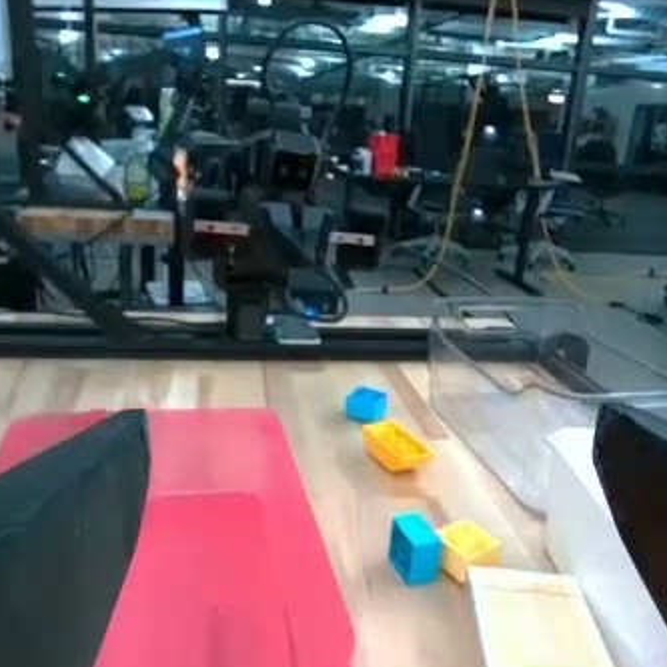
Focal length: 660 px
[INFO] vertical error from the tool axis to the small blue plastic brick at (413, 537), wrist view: down by 8 inches
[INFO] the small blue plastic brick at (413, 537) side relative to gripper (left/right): right
